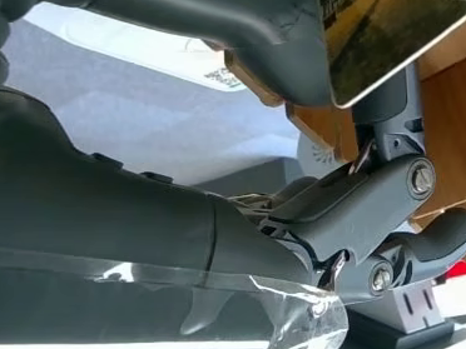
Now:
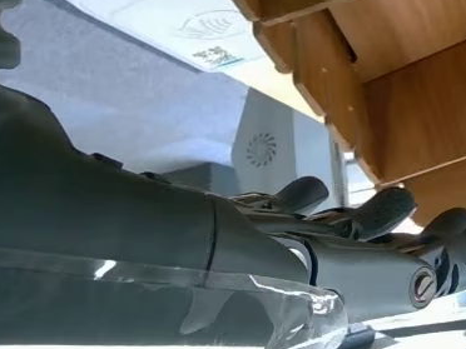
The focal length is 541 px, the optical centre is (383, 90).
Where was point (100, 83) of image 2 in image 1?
[171, 88]
